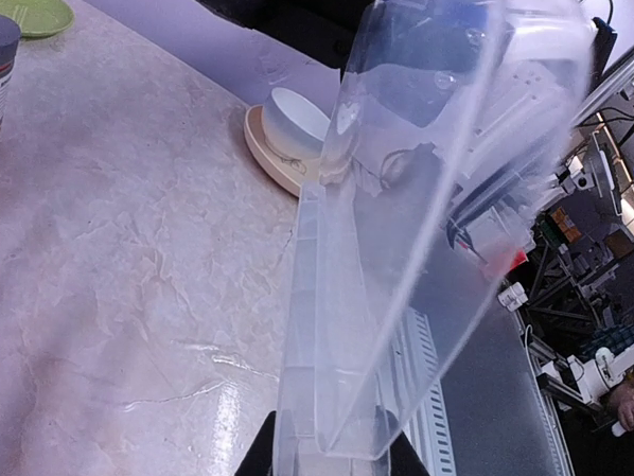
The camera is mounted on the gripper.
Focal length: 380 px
> Need depth of pixel (168, 286) from the camera.
Roughly 26.8 cm.
> Need depth of pixel (146, 223) from the camera.
Roughly 29.1 cm.
> Need depth of pixel (506, 466) from the camera.
Roughly 38.8 cm.
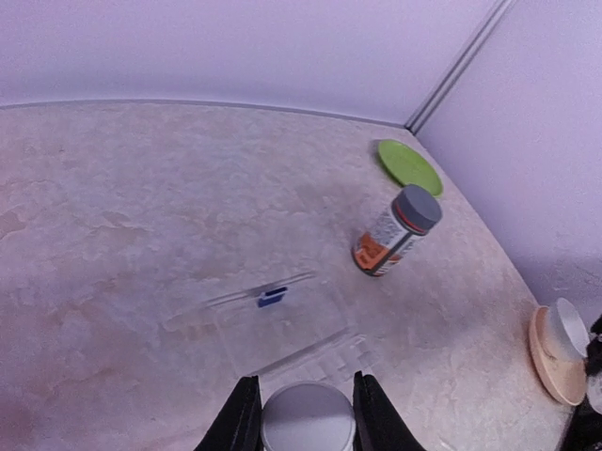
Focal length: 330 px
> Need depth of pixel (512, 22) from the camera.
Roughly 56.1 cm.
> Need depth of pixel (376, 227) from the camera.
Roughly 35.4 cm.
> Need depth of pixel (489, 86) from the camera.
Roughly 64.9 cm.
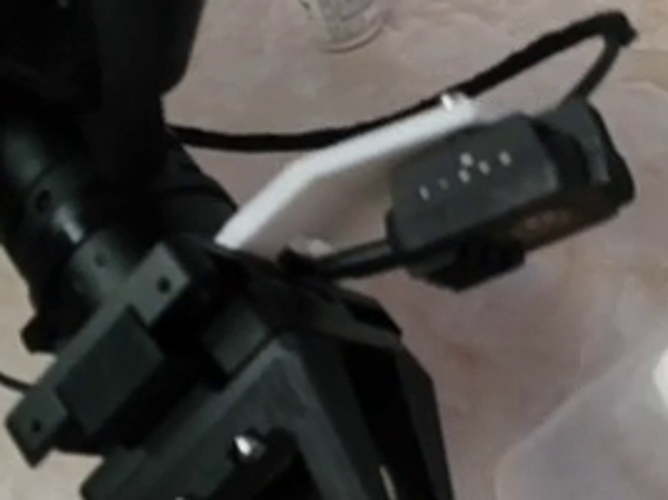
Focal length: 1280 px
> Need depth of pixel (616, 498) from the camera.
Roughly 37.2 cm.
> Need depth of pixel (394, 108) from the camera.
Roughly 55.3 cm.
> Need depth of pixel (509, 411) from the camera.
Roughly 41.0 cm.
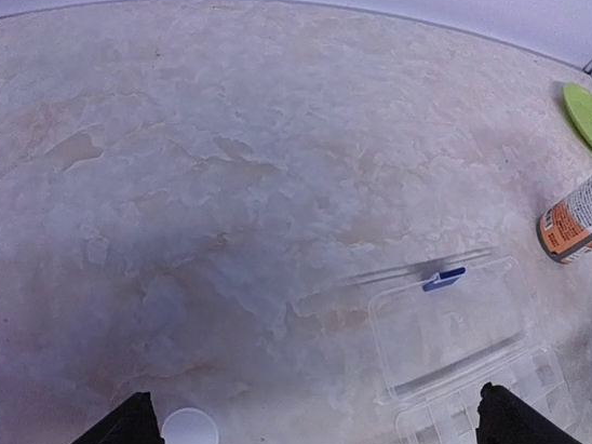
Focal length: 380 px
> Need depth of pixel (252, 197) from the camera.
Roughly 24.3 cm.
> Need depth of pixel (328, 90) from the camera.
Roughly 30.7 cm.
> Need depth of pixel (488, 233) from the camera.
Roughly 27.5 cm.
